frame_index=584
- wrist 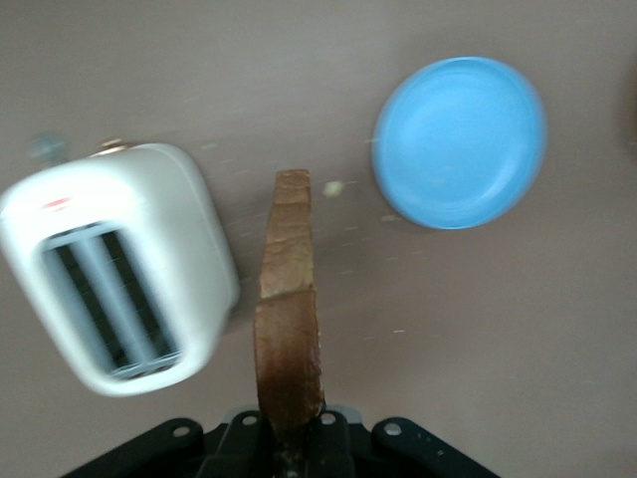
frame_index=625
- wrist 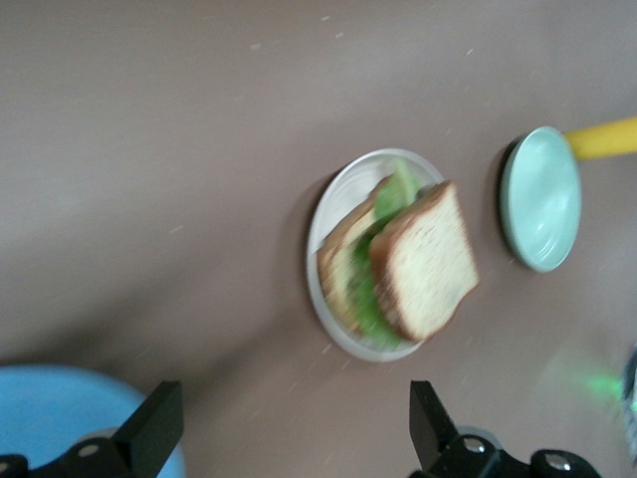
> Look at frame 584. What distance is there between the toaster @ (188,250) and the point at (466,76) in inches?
14.2 inches
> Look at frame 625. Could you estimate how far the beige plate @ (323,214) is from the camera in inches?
13.4 inches
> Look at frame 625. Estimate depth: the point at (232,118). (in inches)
12.0 inches
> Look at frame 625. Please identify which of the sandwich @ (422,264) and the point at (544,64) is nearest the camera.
the sandwich @ (422,264)
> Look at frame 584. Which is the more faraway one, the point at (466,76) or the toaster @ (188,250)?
the point at (466,76)
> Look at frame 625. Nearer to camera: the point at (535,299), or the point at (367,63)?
the point at (367,63)
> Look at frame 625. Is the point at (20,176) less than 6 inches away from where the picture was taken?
no
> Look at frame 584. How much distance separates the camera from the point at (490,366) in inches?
22.8 inches
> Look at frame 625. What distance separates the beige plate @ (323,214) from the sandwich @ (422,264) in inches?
3.7 inches
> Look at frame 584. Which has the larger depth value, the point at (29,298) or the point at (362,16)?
the point at (29,298)
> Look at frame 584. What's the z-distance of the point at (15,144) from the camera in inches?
17.4 inches
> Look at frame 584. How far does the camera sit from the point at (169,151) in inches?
16.7 inches
